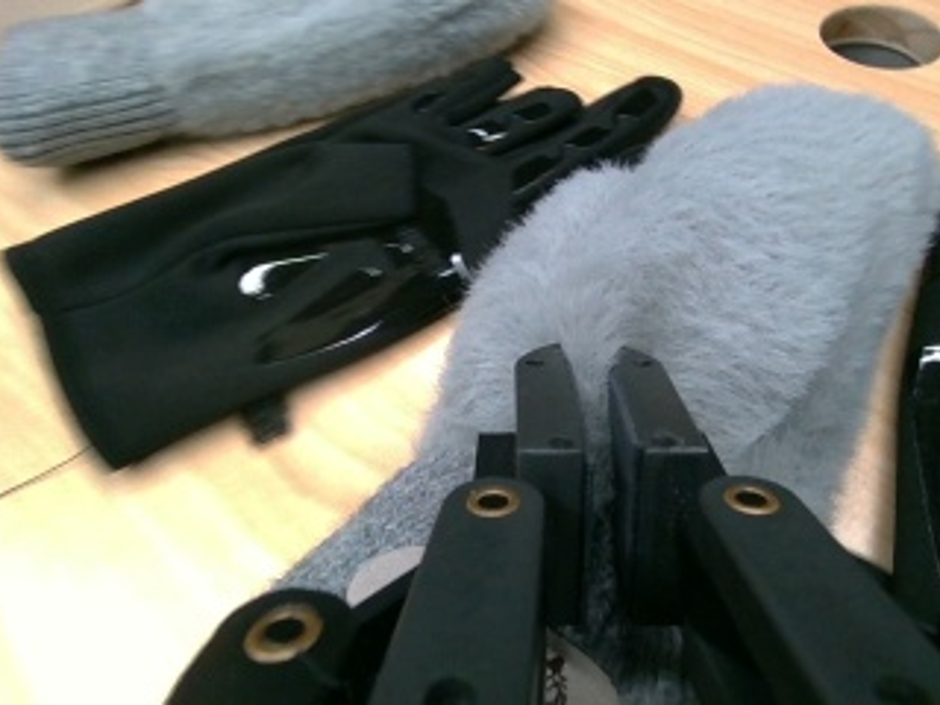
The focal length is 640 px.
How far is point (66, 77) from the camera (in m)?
0.224
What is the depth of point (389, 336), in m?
0.189
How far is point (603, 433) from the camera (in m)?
0.098
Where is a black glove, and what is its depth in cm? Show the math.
Position in the image: (212, 292)
Edges: (54, 363), (678, 88)
Size in pixels = √((678 − 54)² + (363 − 88)²) = 682 px
Real size ≈ 21.7 cm
Depth = focal length × real size / size in pixels = 640 × 21.7 / 682 = 20.4 cm
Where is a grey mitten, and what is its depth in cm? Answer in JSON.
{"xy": [113, 80], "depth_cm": 22.8}
